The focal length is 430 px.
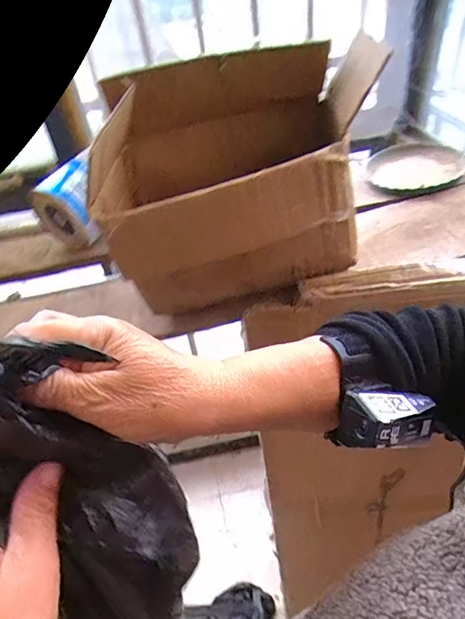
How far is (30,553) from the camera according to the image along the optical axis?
0.220 metres

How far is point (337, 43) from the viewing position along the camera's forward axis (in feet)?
2.781

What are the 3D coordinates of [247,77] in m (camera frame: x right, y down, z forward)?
(0.019, -0.280, 0.524)

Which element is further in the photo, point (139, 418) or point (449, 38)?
point (449, 38)

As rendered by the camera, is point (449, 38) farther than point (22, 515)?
Yes

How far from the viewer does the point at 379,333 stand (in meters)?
0.300

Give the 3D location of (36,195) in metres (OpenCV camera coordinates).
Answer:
(-0.319, -0.185, 0.709)

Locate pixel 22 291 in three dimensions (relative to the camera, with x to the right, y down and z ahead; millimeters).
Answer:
(-462, -40, 955)

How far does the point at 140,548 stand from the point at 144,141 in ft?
1.551

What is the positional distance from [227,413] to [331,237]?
12.98 inches

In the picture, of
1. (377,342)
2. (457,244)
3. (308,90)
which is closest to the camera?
(377,342)

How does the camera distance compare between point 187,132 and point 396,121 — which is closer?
point 187,132

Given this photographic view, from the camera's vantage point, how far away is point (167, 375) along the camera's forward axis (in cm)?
24.1

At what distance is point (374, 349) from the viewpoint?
295mm

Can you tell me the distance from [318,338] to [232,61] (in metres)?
0.374

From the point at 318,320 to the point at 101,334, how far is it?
0.381 meters

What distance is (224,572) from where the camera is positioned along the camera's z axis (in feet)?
4.138

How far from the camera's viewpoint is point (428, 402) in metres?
0.284

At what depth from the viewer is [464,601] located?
0.198 meters

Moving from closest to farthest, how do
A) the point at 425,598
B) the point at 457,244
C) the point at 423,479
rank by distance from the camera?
the point at 425,598
the point at 457,244
the point at 423,479

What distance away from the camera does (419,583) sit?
8.50 inches

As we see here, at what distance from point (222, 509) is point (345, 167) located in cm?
120.9

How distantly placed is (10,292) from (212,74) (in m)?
0.677
